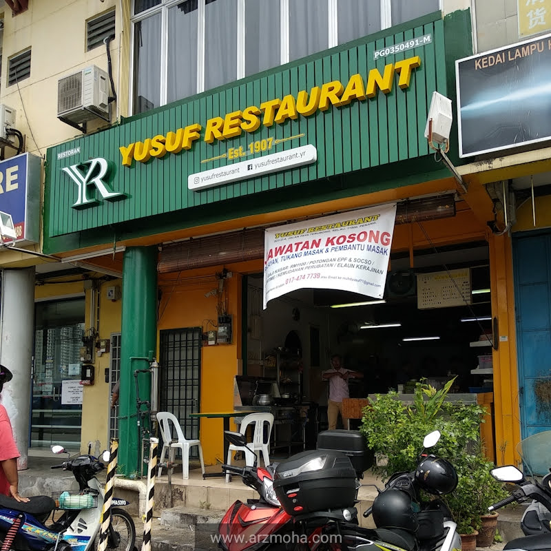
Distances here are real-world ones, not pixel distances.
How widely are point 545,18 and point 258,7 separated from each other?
3.75 m

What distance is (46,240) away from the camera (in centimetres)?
980

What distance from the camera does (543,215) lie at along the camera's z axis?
24.7 ft

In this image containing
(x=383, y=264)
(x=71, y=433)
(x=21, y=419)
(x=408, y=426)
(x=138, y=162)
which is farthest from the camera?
(x=71, y=433)

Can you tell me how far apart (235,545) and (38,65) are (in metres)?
9.18

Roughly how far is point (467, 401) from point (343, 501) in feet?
13.2

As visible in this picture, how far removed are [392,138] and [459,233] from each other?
270 cm

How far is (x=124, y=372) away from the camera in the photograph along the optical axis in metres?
8.88

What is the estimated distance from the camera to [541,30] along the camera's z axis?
19.8ft

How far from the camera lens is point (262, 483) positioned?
464 cm

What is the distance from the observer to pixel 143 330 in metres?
8.97

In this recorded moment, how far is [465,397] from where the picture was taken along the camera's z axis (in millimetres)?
7570

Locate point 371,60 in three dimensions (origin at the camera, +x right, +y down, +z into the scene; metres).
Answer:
(1.04, -2.33, 6.68)

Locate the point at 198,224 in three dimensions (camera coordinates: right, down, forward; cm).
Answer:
(-105, -69, 835)

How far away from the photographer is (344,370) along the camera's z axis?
1145 cm

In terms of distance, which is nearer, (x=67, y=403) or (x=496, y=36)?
(x=496, y=36)

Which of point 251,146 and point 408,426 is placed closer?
point 408,426

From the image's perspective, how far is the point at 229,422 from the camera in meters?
10.4

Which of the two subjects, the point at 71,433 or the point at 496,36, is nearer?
the point at 496,36

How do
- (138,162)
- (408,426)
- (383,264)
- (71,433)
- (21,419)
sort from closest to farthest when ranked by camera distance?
(408,426), (383,264), (138,162), (21,419), (71,433)

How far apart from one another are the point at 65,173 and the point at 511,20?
647 centimetres

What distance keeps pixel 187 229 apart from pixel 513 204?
422 cm

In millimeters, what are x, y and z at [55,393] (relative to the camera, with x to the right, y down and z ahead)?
(-4648, 2495, 13023)
